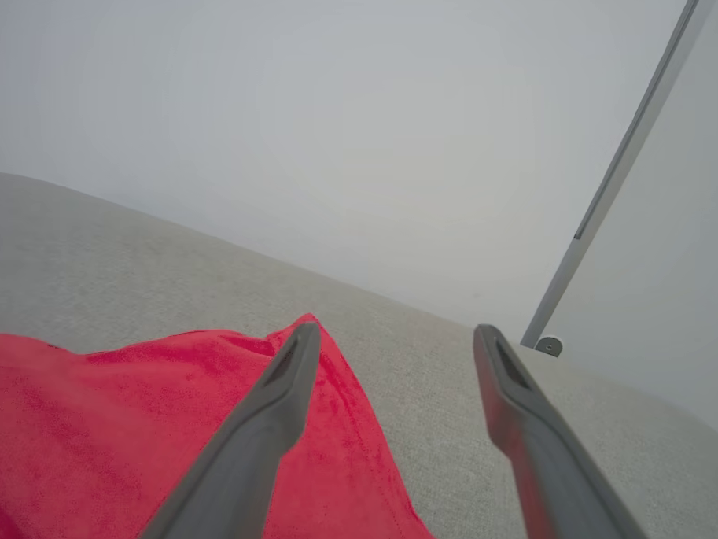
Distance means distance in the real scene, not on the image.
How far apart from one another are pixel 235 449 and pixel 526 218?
0.555 metres

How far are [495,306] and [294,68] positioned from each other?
0.476m

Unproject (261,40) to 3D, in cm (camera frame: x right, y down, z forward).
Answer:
(-13.8, -32.5, 55.7)

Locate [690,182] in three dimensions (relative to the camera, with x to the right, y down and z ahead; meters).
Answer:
(0.420, -0.110, 0.453)

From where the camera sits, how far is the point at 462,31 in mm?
469

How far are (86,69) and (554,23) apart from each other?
72.7 centimetres

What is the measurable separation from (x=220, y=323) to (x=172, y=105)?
18.57 inches

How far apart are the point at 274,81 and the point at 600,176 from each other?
477 mm

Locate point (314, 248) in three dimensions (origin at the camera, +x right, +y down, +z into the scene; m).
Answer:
(-0.076, -0.036, 0.682)

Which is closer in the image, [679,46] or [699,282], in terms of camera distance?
[679,46]

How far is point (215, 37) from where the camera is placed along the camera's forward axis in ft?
1.886

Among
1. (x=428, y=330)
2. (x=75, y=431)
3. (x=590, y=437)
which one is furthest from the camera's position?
(x=428, y=330)

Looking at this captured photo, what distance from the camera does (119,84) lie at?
66.3 centimetres

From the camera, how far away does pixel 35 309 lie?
32.1cm

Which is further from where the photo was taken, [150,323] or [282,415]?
[150,323]

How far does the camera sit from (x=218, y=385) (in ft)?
0.899

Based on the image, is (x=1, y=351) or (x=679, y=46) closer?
(x=1, y=351)

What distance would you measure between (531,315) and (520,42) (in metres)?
0.394

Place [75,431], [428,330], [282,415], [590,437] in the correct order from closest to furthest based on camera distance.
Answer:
[282,415] < [75,431] < [590,437] < [428,330]

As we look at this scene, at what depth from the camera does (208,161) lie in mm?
673

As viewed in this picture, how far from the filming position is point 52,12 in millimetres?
641

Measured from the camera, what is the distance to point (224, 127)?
637mm

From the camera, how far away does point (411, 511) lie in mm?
233
